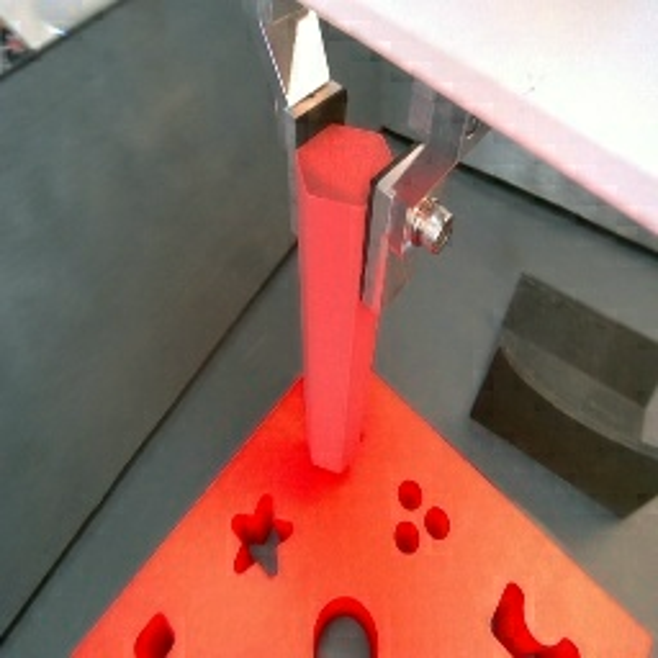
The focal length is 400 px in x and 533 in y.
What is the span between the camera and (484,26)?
0.071m

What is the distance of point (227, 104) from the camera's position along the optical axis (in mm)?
373

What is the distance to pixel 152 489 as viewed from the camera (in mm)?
307

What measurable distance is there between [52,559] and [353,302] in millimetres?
270

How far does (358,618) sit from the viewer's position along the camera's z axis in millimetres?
246

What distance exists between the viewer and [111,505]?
0.991ft

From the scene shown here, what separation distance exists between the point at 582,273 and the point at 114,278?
427mm

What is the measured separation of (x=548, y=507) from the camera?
0.294 m

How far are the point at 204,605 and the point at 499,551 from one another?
0.172 m

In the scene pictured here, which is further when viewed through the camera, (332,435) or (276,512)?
(276,512)

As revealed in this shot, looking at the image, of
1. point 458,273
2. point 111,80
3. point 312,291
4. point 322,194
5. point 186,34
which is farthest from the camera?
point 458,273

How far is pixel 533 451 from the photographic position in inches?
12.04

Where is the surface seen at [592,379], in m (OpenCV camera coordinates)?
(0.227, 0.030, 0.334)

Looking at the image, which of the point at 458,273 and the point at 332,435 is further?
the point at 458,273

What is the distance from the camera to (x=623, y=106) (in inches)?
2.43

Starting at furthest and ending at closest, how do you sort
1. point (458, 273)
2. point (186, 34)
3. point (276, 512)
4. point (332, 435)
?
point (458, 273), point (186, 34), point (276, 512), point (332, 435)

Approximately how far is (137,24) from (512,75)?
355 mm

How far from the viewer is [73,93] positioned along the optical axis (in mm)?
297

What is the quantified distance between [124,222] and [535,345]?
35.2 centimetres

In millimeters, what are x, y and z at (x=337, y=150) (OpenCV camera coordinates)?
(6, -45, 133)

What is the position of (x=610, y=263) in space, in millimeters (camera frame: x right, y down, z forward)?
(290, -51, 399)

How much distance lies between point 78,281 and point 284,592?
0.220 meters
